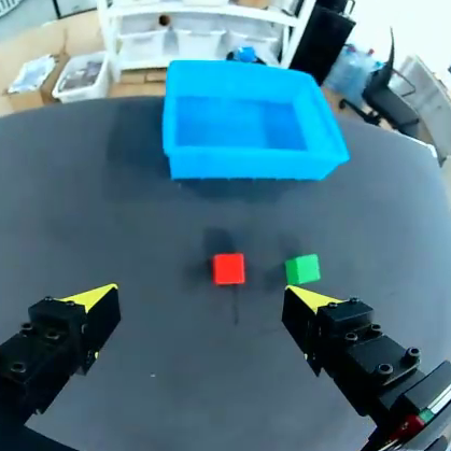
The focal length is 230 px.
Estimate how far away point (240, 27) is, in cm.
115.2
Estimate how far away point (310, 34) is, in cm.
105.1
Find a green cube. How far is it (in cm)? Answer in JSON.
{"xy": [302, 269], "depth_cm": 23.1}
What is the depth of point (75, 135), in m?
0.304
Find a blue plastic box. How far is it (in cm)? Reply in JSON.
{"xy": [240, 120], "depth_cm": 33.2}
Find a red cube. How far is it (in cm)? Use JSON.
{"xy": [228, 265], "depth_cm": 22.9}
